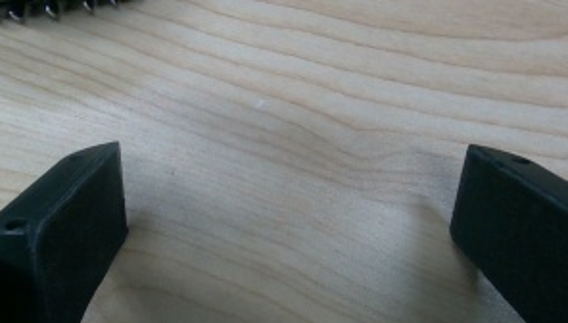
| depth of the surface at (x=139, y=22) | 5.1 inches |
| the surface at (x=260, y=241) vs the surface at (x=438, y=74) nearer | the surface at (x=260, y=241) |
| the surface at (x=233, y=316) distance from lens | 3.7 inches |
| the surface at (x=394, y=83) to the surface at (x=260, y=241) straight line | 2.4 inches |
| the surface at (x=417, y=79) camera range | 4.9 inches |
